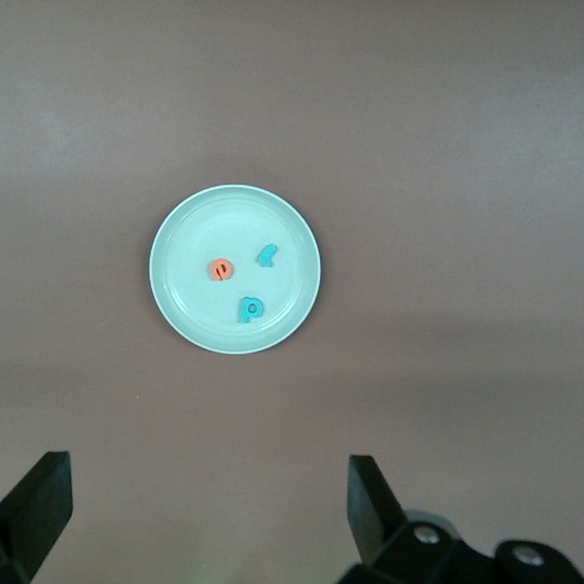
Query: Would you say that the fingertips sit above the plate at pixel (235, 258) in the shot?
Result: no
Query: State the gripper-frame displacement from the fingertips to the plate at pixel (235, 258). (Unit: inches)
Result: right by 0.1 inches, up by 2.2 inches and forward by 16.1 inches
